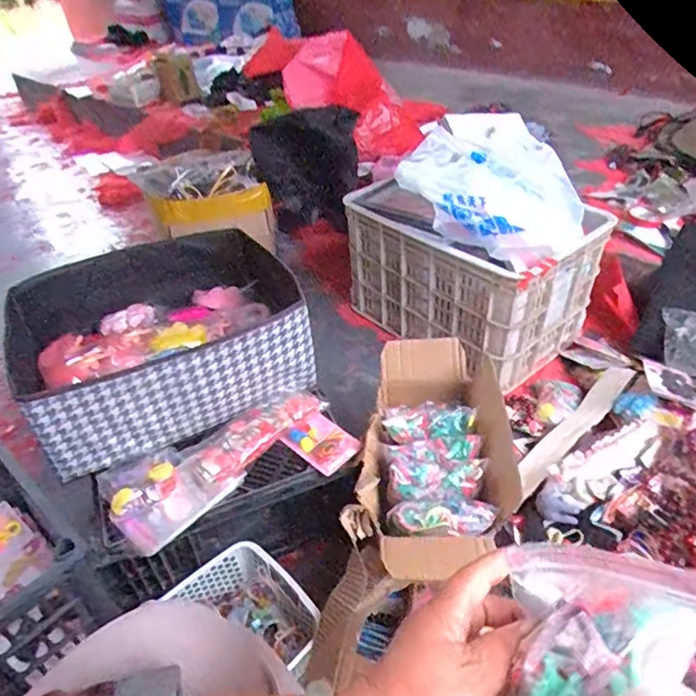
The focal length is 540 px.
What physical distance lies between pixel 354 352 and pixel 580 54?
1833mm

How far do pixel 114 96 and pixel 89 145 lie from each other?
0.29 meters

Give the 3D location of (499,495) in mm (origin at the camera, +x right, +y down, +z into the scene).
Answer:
(202, 197, 724)

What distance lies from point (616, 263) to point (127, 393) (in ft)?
3.48

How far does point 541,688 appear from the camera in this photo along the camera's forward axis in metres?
0.25

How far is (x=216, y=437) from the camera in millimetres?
824

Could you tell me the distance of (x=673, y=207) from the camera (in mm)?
1336

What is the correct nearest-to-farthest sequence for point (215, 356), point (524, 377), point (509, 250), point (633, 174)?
point (215, 356)
point (509, 250)
point (524, 377)
point (633, 174)

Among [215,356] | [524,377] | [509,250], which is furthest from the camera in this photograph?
[524,377]

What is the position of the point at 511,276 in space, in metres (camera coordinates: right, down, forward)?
(0.295, -0.129, 0.977)

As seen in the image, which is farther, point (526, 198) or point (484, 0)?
point (484, 0)

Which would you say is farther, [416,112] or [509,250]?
[416,112]

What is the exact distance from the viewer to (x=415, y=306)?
3.983ft

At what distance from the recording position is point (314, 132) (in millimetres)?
1484

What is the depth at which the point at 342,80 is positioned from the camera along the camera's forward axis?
5.125ft

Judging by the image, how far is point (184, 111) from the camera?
2.23 m

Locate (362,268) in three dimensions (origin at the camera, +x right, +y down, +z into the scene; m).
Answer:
(0.036, -0.194, 1.323)

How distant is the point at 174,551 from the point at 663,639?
650mm

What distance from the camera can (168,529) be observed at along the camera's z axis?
73.9 centimetres

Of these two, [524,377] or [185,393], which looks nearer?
[185,393]

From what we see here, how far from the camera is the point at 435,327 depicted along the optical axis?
119.5 cm

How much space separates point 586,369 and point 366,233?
568 mm

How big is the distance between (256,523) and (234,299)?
0.42 m
